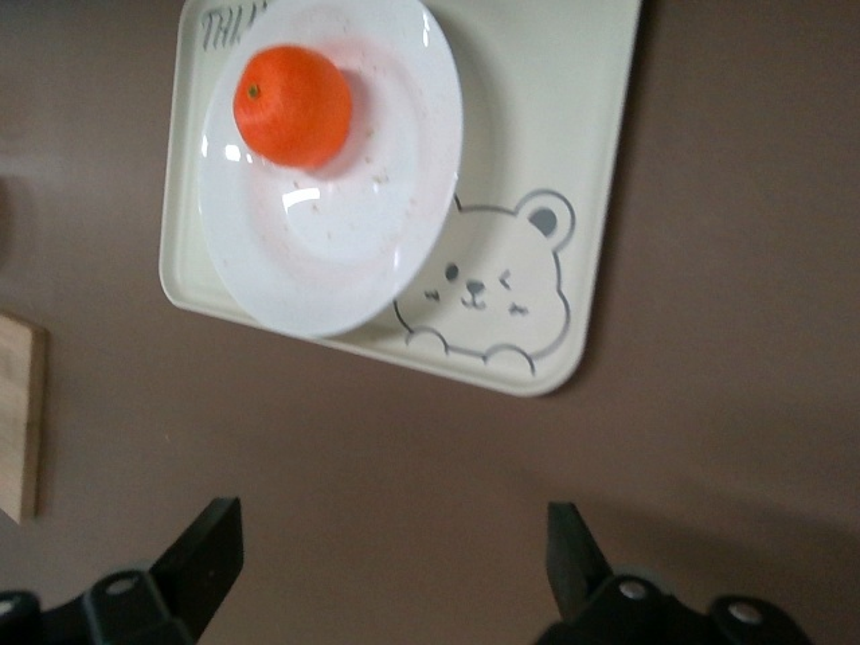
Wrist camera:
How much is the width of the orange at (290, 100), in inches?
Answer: roughly 2.8 inches
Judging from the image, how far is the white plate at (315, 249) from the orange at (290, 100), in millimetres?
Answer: roughly 104 millimetres
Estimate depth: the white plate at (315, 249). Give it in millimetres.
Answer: roughly 374 millimetres
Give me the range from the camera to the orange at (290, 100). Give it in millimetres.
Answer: roughly 308 millimetres
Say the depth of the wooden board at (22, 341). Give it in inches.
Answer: roughly 23.8 inches
